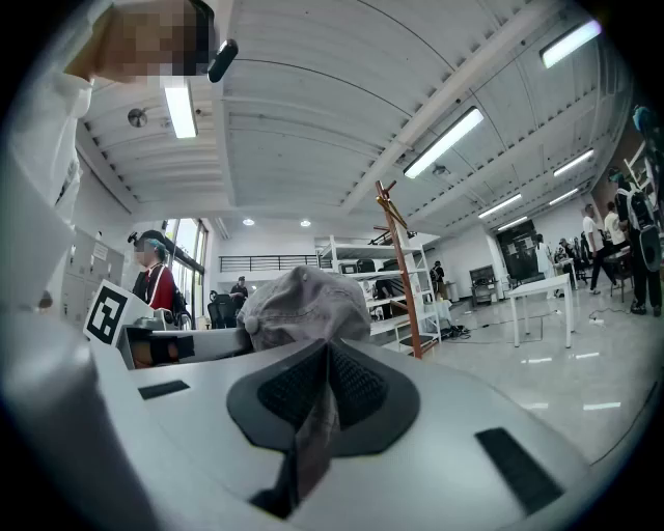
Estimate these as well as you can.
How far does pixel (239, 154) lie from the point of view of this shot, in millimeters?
1516 mm
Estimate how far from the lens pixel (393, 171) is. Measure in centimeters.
219.4 cm
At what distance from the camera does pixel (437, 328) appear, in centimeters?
245.2 cm
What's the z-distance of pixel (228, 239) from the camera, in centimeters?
561.1 cm
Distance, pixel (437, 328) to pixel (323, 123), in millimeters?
3563 mm
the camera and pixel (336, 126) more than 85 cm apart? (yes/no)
Yes
